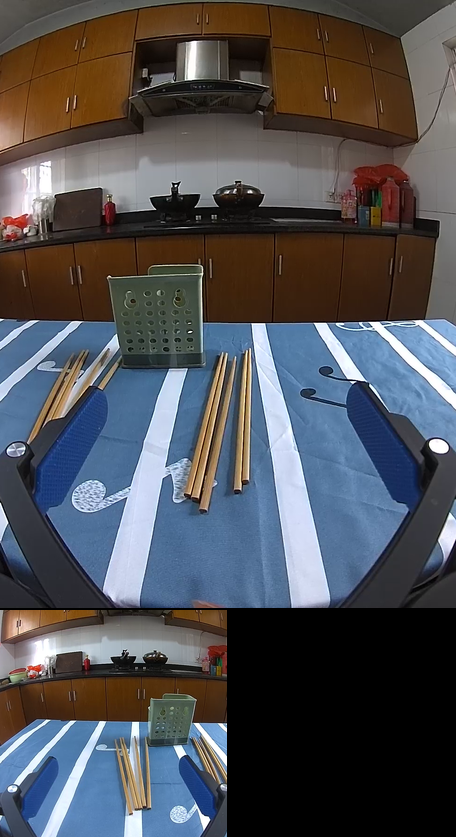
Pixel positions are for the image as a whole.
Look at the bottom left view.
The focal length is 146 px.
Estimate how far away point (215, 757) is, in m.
0.324
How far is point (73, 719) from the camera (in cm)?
164.0
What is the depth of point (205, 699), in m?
1.500
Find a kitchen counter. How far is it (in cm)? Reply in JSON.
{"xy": [143, 672], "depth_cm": 144.3}
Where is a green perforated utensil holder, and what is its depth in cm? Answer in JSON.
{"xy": [170, 720], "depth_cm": 38.3}
